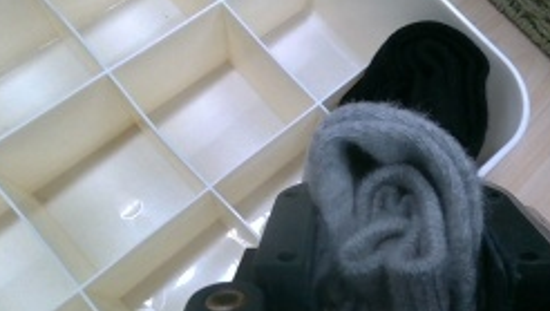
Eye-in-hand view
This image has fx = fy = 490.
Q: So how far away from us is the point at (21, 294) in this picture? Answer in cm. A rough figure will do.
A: Around 22 cm
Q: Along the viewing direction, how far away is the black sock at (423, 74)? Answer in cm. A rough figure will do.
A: Around 19 cm
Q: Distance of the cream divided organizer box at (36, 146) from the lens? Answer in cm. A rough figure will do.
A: Around 21 cm
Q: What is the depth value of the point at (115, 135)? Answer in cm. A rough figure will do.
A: Around 24 cm
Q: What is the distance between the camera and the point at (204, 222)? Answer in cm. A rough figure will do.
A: Around 22 cm
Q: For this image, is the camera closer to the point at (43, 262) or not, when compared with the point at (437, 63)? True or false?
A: False
